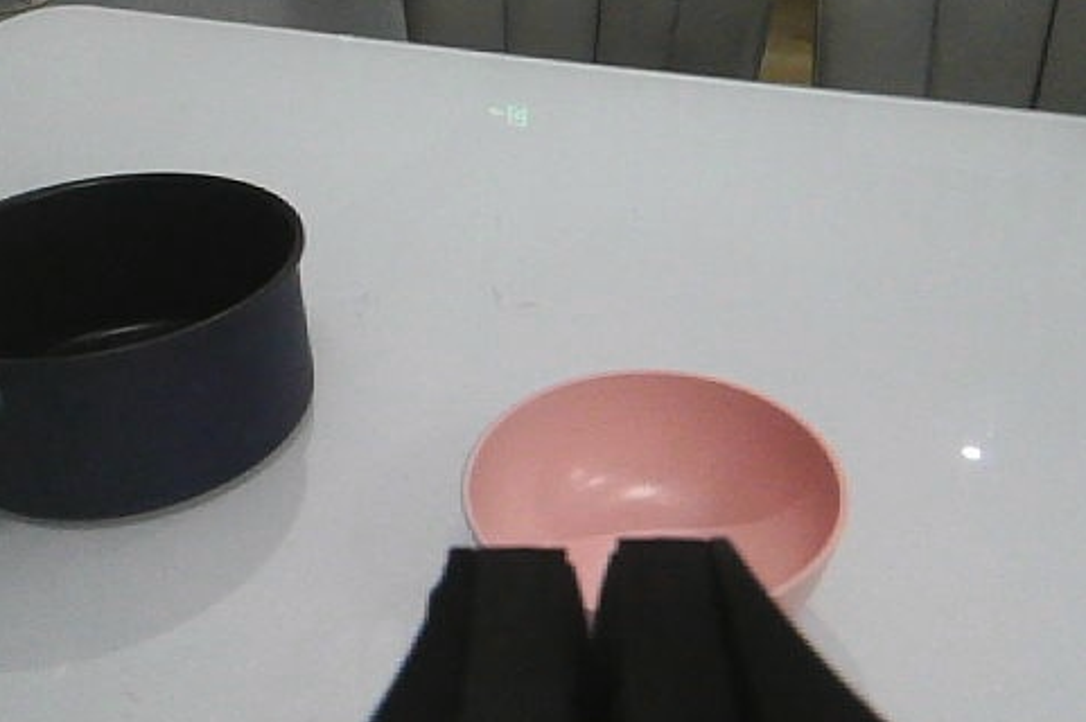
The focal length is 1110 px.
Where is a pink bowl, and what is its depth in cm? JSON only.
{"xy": [599, 461], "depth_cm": 45.0}
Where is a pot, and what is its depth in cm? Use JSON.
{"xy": [57, 411], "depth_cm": 42.0}
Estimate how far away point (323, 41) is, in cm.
101.4
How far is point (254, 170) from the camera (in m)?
0.77
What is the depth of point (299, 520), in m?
0.46
